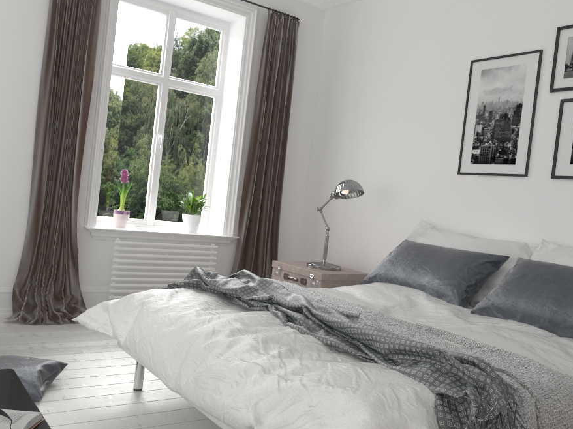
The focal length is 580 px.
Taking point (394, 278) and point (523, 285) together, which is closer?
point (523, 285)

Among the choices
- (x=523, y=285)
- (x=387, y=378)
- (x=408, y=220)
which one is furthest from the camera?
(x=408, y=220)

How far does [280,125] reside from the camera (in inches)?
206

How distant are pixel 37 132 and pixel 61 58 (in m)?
0.56

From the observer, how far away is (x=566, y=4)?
3.54 m

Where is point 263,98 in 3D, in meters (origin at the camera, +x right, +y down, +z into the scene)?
(-0.20, -1.03, 5.11)

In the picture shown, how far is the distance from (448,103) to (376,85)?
0.83 metres

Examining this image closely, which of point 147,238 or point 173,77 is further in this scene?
point 173,77

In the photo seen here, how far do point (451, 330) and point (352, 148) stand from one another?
2813 millimetres

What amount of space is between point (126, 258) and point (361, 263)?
1.92 metres

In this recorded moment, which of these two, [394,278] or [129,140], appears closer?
[394,278]

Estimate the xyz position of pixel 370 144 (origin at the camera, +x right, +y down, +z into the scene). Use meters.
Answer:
(0.71, -0.59, 4.88)

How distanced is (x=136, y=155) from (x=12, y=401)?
3335 millimetres

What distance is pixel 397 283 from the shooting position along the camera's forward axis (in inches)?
141

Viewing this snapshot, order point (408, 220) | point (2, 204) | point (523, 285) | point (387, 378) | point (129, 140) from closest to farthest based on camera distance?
point (387, 378), point (523, 285), point (2, 204), point (408, 220), point (129, 140)

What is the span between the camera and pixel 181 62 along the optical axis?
202 inches

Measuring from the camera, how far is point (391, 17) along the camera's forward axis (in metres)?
4.79

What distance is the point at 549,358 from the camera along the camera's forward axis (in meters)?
2.25

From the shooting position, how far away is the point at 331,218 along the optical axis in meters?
5.22

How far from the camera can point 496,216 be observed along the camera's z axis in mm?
3818

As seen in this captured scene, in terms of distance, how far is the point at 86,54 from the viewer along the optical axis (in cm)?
425

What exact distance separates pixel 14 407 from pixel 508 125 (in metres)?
3.27

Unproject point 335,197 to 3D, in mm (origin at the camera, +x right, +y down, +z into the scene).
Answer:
(377, -127, 4420)
